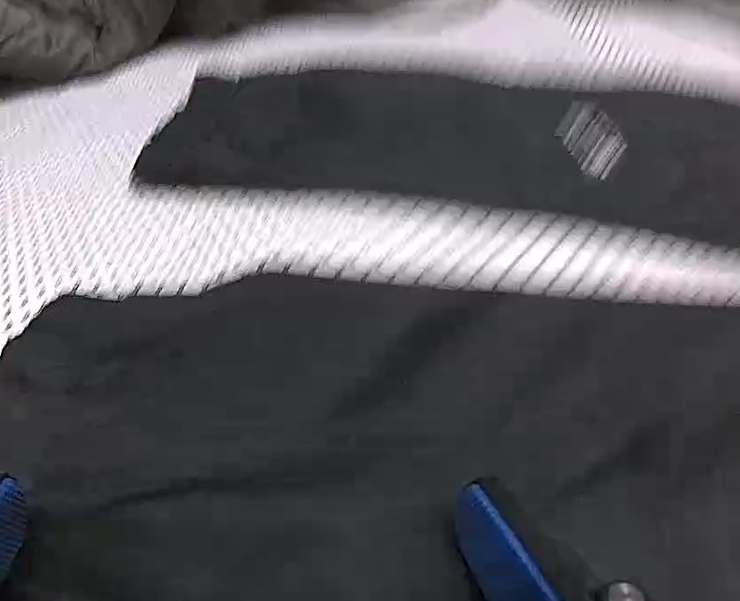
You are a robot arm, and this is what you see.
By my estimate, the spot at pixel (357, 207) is 25.7 cm from the camera.
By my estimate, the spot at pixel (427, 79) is 38.7 cm from the camera.
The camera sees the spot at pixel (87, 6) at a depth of 53.0 cm.
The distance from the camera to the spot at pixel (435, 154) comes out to 30.1 cm.
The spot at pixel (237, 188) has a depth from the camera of 27.5 cm.
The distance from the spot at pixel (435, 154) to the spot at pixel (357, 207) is 7.2 cm.
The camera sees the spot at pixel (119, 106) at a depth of 41.9 cm.
